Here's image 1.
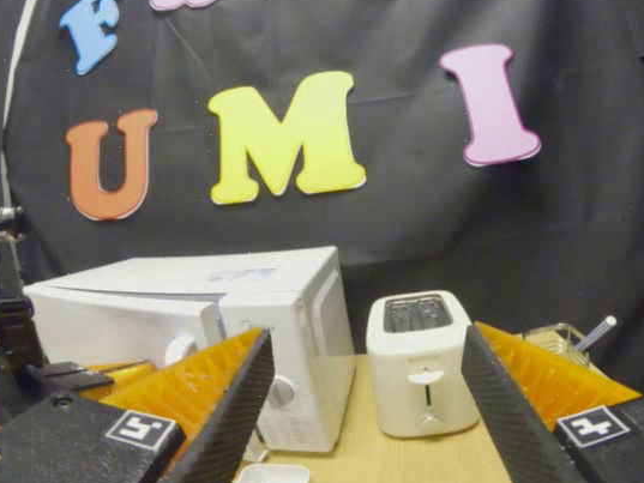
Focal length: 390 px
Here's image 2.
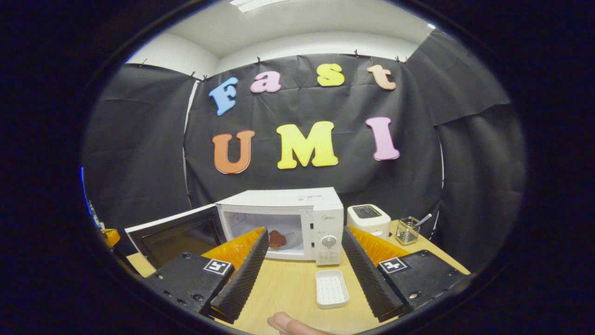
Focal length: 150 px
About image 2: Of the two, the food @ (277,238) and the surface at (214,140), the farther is the surface at (214,140).
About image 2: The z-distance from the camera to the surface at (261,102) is 91.4 cm.
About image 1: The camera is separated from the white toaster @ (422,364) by 39.8 cm.
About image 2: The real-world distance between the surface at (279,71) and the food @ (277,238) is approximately 123.9 cm.
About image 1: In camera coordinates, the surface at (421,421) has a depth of 40.5 cm.
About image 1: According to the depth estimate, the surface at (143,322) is 40.2 cm from the camera.
